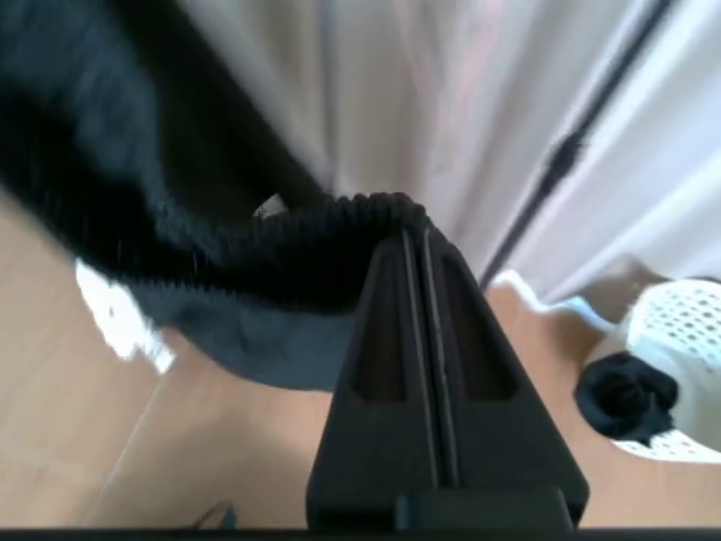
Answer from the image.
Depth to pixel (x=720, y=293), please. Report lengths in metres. 1.066
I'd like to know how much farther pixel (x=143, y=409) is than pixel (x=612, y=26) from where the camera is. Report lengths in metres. 0.619
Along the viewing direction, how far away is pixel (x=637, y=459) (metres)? 1.195
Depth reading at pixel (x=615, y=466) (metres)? 1.186
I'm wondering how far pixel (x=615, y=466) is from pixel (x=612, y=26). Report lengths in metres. 1.042
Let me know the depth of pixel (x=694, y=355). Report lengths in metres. 1.235
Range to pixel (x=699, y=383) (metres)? 1.229
